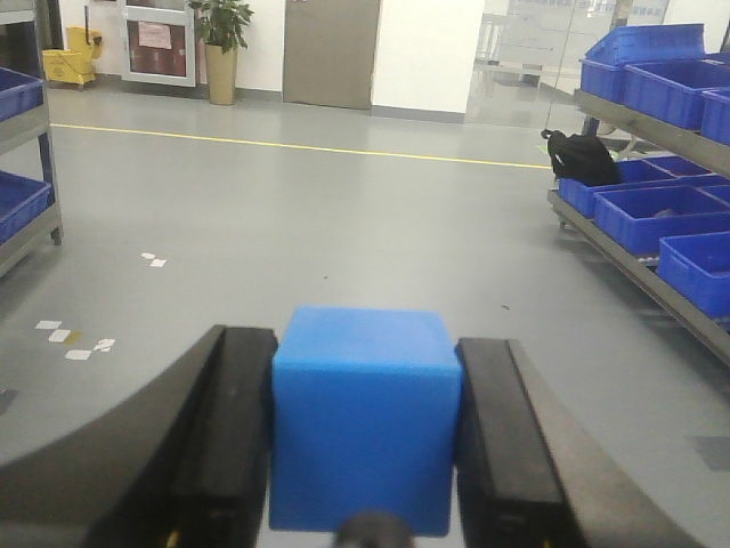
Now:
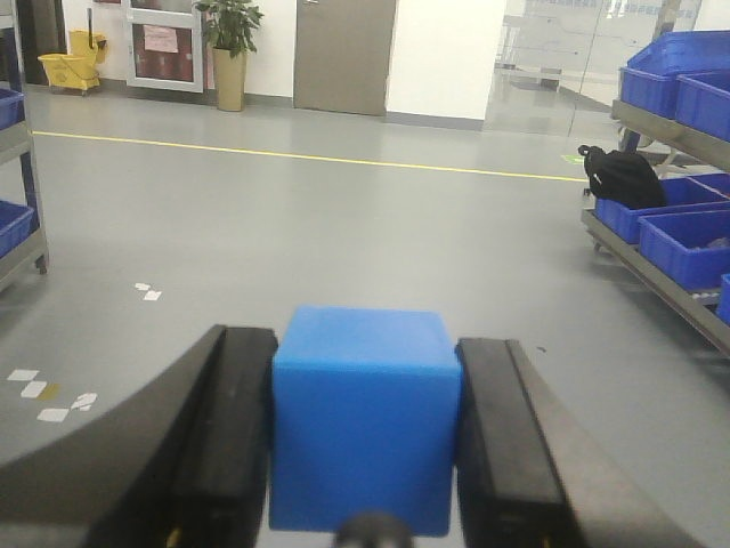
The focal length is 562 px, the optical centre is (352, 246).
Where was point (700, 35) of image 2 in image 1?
[648, 29]
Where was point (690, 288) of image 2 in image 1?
[637, 253]
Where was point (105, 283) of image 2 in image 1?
[114, 253]
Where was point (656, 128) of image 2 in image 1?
[610, 113]
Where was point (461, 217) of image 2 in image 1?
[439, 199]
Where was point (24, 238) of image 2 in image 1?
[42, 210]
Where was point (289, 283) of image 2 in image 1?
[281, 254]
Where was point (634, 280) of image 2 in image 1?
[594, 252]
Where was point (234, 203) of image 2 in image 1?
[229, 186]
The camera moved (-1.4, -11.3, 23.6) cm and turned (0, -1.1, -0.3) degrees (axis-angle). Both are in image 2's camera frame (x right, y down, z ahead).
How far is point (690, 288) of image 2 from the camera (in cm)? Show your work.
Match in image 1: (637, 253)
Lens distortion: small
Corrected for the turn = (637, 253) rotated by (0, 1.1, 0.3) degrees = (651, 255)
Disparity in x = 651 - 690 = -39 px
Pixels from centre = 651 - 352 = 299 px
Depth = (focal length * move right - pixels from centre * move ahead) / disparity = (562 * (-1.4) - 299 * 23.6) / (-39) = (-786.8 - 7056.4) / (-39) = -7843.2 / (-39) = 201.1 cm
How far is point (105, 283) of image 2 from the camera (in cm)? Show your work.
Match in image 1: (114, 253)
Lens distortion: small
Corrected for the turn = (114, 253) rotated by (0, 1.1, 0.3) degrees = (127, 252)
Disparity in y = 252 - 283 = -31 px
Pixels from centre = 252 - 246 = 6 px
Depth = (focal length * move down - pixels from centre * move ahead) / disparity = (562 * (-11.3) - 6 * 23.6) / (-31) = (-6350.6 - 141.6) / (-31) = -6492.2 / (-31) = 209.4 cm
